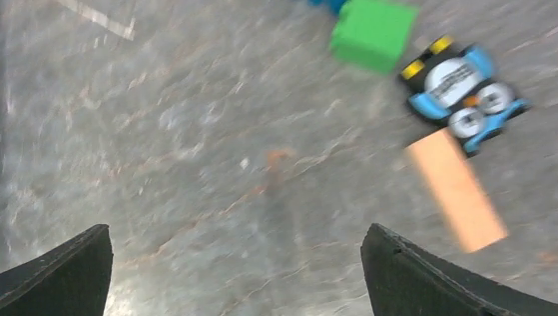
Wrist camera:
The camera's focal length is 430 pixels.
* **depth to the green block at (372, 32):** 29 cm
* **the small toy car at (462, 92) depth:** 29 cm
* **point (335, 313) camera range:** 27 cm
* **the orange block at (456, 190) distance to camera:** 28 cm
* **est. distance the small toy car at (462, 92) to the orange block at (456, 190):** 6 cm
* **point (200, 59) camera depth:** 31 cm
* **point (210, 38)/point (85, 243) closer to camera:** point (85, 243)
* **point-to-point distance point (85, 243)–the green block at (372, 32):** 23 cm
